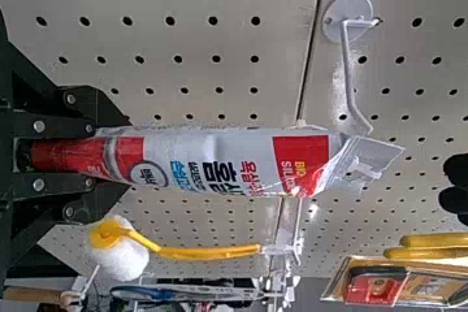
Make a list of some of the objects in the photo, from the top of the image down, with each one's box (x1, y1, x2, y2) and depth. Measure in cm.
- white metal hook: [322, 0, 381, 135]; 18.5 cm
- yellow handled paint roller: [88, 216, 261, 281]; 24.2 cm
- yellow handled tool: [90, 218, 261, 261]; 23.4 cm

